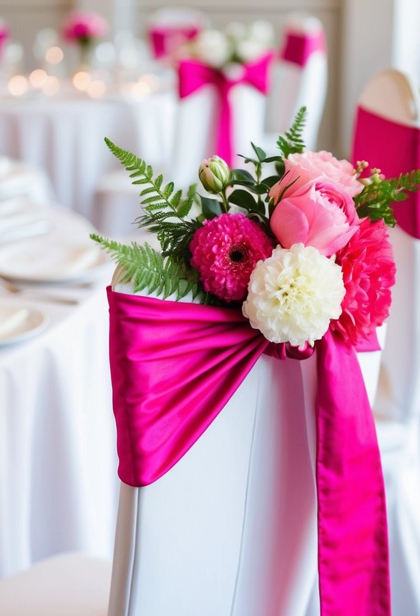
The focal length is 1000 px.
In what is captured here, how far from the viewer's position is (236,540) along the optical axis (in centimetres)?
109

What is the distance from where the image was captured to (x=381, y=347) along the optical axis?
1201 mm

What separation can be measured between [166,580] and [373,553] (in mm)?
266

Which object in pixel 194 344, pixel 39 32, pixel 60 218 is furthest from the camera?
pixel 39 32

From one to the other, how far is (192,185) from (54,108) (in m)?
3.28

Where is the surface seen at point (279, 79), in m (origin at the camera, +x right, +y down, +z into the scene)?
(0.38, -1.24, 5.44)

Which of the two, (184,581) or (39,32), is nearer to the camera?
(184,581)

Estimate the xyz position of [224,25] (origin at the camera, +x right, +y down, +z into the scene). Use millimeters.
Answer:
(102, -1970, 6955)

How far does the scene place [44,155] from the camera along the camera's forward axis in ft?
14.1

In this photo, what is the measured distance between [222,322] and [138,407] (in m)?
0.12

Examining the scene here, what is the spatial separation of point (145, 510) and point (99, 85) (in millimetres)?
4023

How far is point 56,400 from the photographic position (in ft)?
5.60

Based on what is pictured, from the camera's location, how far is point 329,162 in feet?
3.55

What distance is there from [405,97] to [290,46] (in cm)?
311

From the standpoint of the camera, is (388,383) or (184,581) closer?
(184,581)

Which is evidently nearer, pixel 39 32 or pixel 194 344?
pixel 194 344

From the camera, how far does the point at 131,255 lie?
971mm

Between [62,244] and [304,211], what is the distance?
1258mm

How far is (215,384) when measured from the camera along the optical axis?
103 centimetres

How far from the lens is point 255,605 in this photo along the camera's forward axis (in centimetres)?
113

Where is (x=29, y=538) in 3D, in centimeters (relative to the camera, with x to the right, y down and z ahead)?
(-32, 41, 179)

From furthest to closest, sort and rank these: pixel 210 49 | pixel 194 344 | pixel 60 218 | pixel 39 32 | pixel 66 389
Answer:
pixel 39 32, pixel 210 49, pixel 60 218, pixel 66 389, pixel 194 344

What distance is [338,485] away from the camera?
1.10m
